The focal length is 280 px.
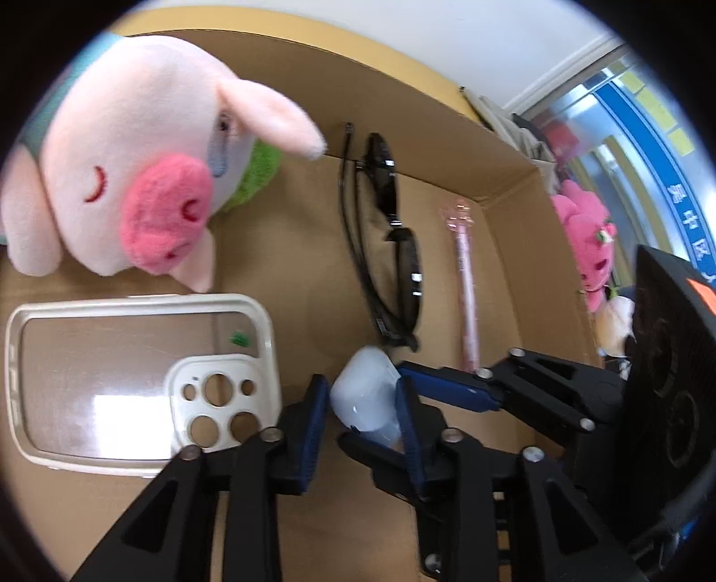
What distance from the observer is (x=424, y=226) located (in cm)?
20.6

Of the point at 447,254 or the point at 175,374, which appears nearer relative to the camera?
the point at 175,374

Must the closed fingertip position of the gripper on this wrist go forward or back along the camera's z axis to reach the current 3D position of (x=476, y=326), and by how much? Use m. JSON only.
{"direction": "forward", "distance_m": 0.074}

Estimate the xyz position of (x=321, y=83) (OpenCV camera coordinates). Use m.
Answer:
(-0.021, -0.127, 0.115)

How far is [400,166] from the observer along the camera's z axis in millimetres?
202

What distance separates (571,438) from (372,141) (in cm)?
19.3

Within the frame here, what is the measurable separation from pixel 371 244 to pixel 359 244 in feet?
0.04

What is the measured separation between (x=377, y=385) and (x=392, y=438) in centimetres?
2.8

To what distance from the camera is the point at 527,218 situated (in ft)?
0.75

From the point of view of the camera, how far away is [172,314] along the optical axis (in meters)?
0.10

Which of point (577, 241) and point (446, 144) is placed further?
point (577, 241)

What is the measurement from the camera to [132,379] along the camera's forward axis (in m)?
0.09

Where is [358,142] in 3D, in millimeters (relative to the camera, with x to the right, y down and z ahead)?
(-1, -118, 169)

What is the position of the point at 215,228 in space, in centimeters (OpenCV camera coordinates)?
(-7.6, -4.2, 12.6)

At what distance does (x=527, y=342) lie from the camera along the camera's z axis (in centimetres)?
23.3

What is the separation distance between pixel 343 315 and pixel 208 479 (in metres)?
0.11

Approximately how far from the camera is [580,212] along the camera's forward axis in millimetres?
365

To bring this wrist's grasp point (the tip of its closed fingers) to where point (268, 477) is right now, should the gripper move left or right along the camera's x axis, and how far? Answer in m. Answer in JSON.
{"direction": "left", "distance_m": 0.025}

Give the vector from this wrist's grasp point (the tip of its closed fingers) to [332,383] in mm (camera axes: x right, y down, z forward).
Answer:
(-14, 3, 4)

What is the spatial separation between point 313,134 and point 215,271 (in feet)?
0.27

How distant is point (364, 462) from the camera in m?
0.10

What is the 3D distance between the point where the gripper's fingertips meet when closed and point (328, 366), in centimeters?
1.8

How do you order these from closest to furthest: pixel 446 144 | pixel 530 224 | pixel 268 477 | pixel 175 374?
pixel 268 477, pixel 175 374, pixel 446 144, pixel 530 224

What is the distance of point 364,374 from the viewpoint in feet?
0.39

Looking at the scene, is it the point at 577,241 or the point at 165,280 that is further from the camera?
the point at 577,241

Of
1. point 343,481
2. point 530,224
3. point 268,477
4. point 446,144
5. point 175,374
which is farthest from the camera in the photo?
point 530,224

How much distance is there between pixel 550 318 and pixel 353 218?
19.8cm
